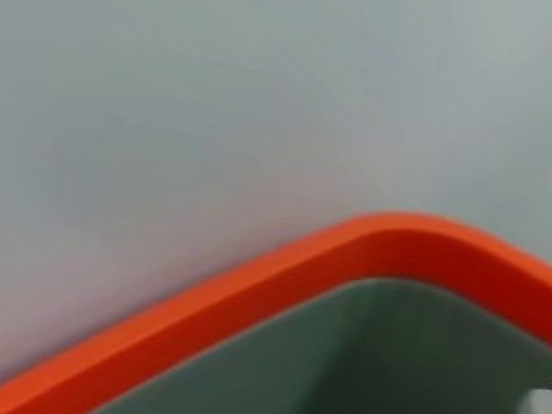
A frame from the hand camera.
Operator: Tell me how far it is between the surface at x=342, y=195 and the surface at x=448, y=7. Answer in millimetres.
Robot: Close to 74 mm.
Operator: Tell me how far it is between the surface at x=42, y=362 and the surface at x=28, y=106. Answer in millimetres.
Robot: Close to 95 mm.
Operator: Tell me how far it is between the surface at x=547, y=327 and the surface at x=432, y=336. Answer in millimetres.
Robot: Close to 42 mm.
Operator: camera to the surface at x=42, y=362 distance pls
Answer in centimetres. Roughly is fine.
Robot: Approximately 31 cm.
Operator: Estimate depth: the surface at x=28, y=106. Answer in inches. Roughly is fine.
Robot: Close to 10 in.
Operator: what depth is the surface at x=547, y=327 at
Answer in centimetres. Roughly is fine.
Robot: 37 cm from the camera.
